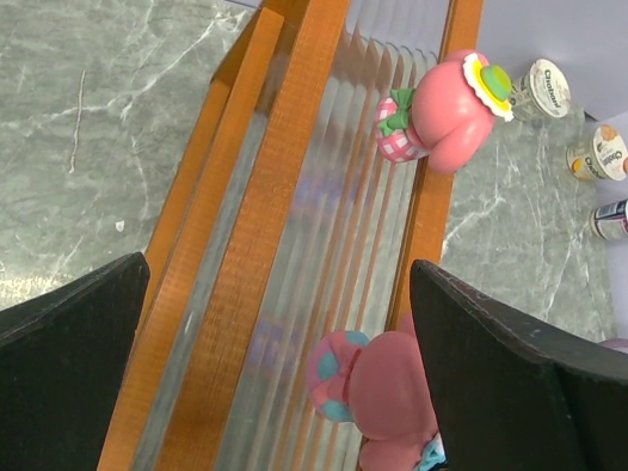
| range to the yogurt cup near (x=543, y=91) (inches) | 28.1 |
